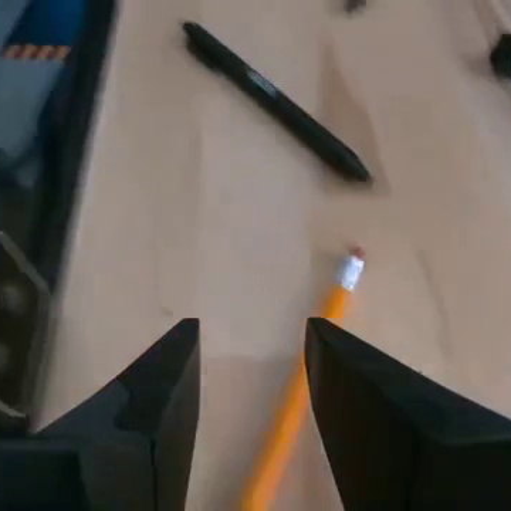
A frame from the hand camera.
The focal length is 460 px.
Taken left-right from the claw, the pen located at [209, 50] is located 14 mm left.
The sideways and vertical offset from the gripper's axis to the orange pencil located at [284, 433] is 10 mm right and 42 mm down.
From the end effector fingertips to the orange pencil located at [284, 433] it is 45 mm.
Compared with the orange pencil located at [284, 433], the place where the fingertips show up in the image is higher.
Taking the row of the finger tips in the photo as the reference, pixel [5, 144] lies above it.
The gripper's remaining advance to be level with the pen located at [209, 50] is 164 mm.
